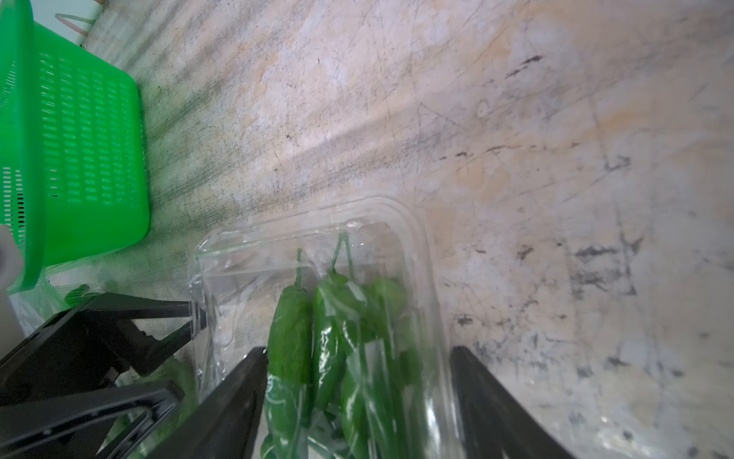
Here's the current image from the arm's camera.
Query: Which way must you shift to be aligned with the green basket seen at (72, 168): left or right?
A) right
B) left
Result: B)
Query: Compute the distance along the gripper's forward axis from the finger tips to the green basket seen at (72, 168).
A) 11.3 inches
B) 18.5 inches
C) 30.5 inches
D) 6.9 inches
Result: D)
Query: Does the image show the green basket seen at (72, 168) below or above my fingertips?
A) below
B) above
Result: B)
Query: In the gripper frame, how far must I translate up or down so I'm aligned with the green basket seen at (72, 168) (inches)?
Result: 0.8 inches up
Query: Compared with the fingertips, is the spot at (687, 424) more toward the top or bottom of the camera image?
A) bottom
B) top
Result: A)
